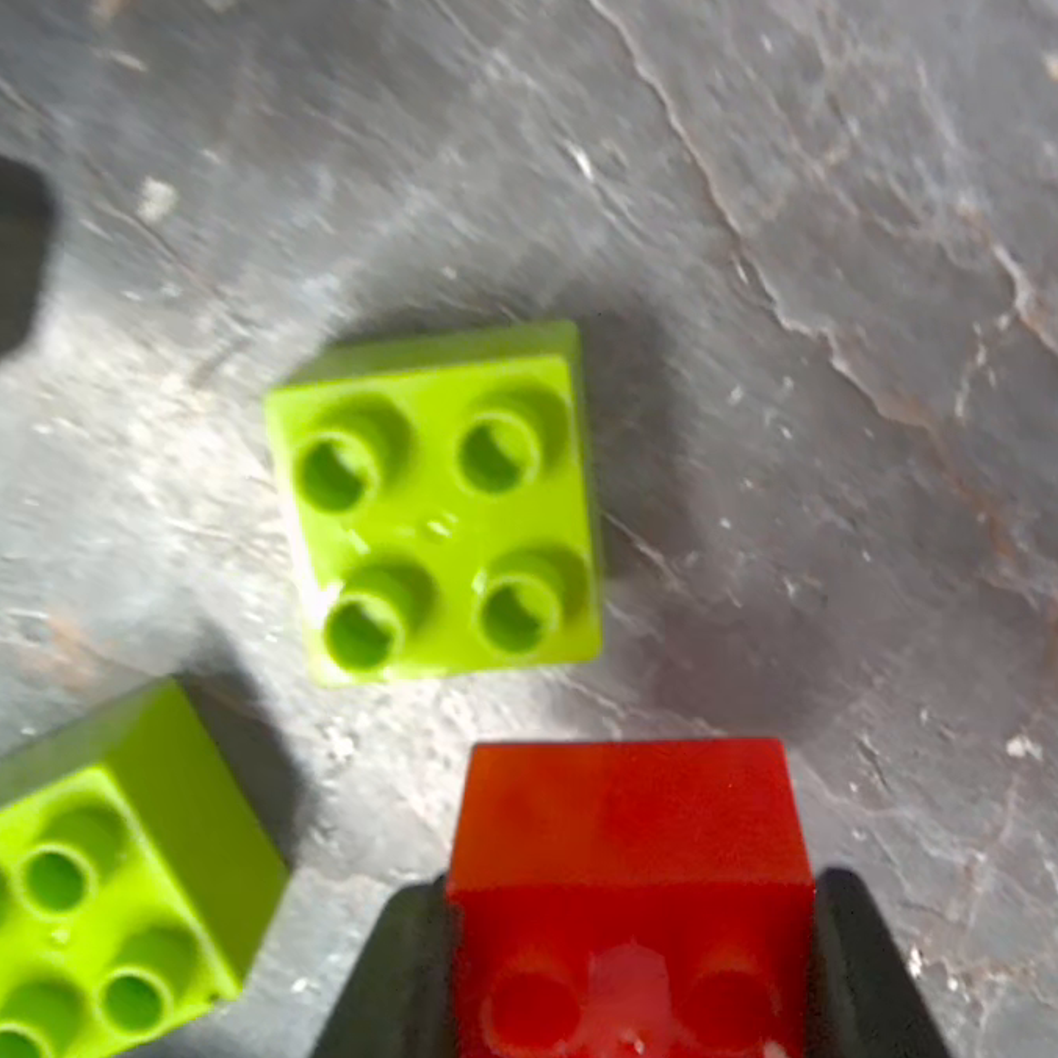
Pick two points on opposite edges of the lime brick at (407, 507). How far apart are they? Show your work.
Physical size ≈ 3.1 cm
Opposite edges: (293, 520), (590, 489)
Size in the image = √((590 - 293)² + (520 - 489)²) = 299 px
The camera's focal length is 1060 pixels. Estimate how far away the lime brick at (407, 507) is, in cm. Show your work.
Depth = focal length × physical size / size in the image = 1060 × 3.1 / 299 = 11.0 cm
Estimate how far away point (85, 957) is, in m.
0.122
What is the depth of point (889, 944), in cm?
8.3
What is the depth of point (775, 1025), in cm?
8.9
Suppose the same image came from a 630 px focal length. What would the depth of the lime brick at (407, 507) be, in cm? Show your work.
Depth = focal length × physical size / size in the image = 630 × 3.1 / 299 = 6.5 cm
